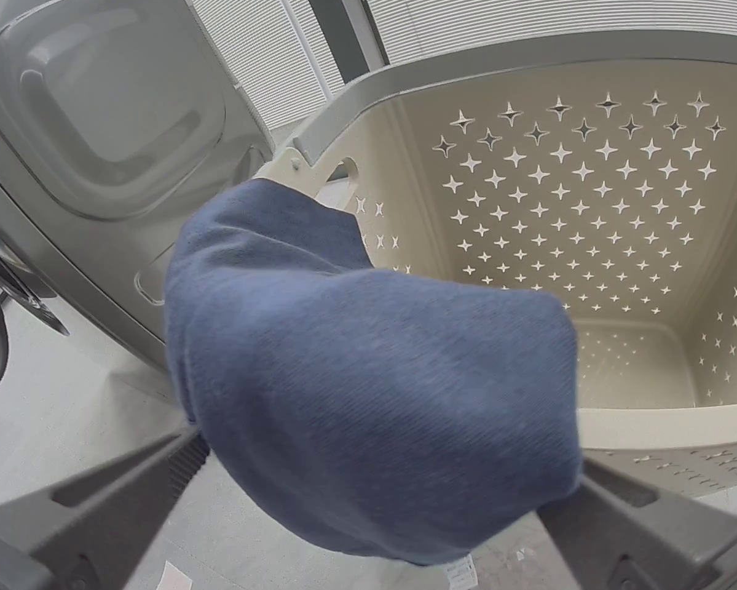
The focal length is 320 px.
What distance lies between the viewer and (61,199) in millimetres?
204

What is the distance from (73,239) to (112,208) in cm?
5.2

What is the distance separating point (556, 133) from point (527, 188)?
54mm

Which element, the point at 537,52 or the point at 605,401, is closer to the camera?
the point at 537,52

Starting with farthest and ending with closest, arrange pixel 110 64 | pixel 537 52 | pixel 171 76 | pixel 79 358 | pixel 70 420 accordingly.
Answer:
pixel 79 358
pixel 70 420
pixel 171 76
pixel 110 64
pixel 537 52

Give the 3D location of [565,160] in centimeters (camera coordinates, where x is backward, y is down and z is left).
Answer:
(-22.2, -10.5, -16.1)

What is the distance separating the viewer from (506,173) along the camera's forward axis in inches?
9.67

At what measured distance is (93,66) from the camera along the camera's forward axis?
205 millimetres

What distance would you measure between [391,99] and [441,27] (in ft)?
1.98

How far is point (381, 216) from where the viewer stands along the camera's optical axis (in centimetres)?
25.1

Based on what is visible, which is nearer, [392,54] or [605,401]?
[605,401]

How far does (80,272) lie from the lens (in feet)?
0.75

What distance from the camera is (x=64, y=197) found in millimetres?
207

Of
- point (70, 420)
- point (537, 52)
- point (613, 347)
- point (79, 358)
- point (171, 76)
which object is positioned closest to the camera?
point (537, 52)

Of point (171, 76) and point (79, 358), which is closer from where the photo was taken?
point (171, 76)

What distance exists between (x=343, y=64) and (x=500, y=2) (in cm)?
38.3

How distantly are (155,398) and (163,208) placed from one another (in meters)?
0.47

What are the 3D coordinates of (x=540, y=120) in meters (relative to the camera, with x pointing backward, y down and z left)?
(-0.204, -0.128, -0.132)

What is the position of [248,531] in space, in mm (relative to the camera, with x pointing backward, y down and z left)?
(-361, 324, 156)

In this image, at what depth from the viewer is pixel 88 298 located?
0.24 metres

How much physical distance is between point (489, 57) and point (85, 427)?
3.331 ft

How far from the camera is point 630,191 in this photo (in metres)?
0.22

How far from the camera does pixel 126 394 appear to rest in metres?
0.61
